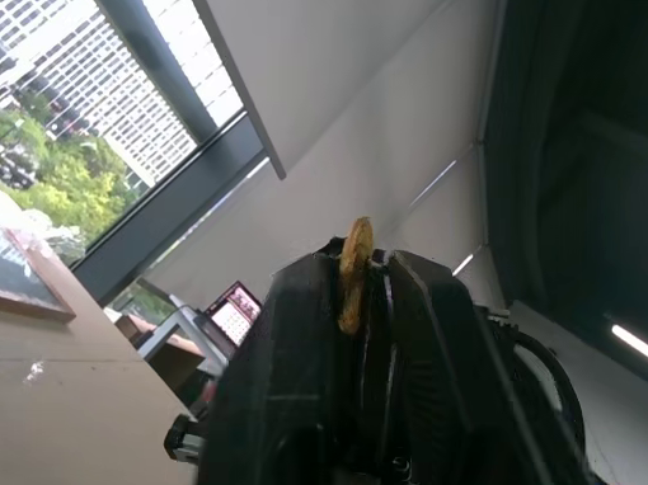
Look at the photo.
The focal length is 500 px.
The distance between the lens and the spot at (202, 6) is 1154 mm.
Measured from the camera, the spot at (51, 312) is 561 mm away.
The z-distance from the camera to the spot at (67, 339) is 571 mm.
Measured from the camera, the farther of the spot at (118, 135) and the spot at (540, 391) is the spot at (118, 135).
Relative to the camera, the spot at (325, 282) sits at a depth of 84 mm.
